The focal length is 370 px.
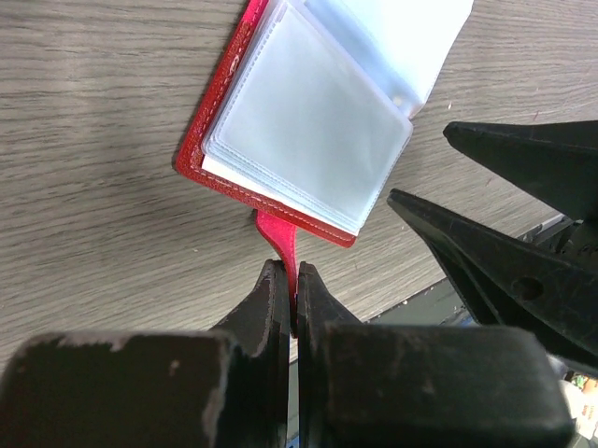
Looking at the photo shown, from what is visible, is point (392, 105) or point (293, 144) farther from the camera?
point (392, 105)

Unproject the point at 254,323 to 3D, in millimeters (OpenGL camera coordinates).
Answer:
(-10, -22, -82)

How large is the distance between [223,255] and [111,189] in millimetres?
52

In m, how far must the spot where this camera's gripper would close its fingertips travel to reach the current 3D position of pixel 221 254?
0.030

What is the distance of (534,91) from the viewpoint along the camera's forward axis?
0.278 meters

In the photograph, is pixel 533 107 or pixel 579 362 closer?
pixel 579 362

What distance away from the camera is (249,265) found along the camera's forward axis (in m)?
0.165

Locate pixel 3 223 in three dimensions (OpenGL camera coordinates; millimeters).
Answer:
(-86, 1, -105)

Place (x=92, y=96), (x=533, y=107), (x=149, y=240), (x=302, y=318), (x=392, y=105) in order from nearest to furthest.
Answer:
1. (x=302, y=318)
2. (x=92, y=96)
3. (x=149, y=240)
4. (x=392, y=105)
5. (x=533, y=107)

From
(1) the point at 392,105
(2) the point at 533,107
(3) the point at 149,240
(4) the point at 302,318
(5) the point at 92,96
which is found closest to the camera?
(4) the point at 302,318

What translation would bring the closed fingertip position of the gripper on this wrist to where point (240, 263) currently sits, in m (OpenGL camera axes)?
(-0.023, 0.002, -0.012)

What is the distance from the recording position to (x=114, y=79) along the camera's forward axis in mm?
111

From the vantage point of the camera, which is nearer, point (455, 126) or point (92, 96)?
point (92, 96)

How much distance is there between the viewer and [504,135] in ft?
0.510

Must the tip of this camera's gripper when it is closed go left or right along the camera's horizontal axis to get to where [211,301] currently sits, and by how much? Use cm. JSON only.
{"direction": "left", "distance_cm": 3.5}

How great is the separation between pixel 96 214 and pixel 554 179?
18.3 centimetres

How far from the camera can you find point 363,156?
16.6cm

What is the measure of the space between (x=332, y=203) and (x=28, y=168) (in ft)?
0.361

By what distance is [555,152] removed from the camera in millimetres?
144

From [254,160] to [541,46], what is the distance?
253 mm

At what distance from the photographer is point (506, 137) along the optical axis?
15.5cm

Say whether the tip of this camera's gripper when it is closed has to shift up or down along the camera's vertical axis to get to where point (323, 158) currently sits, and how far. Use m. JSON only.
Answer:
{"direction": "up", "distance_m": 0.047}

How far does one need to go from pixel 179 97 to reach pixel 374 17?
0.088 m

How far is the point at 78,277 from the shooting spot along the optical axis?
122 mm

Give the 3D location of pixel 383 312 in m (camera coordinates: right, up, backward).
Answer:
(0.056, -0.058, -0.245)

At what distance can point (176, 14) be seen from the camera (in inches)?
4.57

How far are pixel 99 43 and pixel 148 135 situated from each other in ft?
0.096
